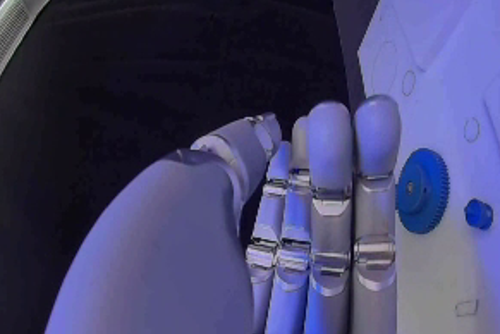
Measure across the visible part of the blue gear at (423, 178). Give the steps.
Real size ≈ 5.8 cm
Edge pixels: (423, 148), (423, 233)
Size in pixels = 233 - 148 = 85 px
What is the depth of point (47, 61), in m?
0.816
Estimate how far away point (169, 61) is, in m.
0.763
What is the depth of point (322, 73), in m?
0.717
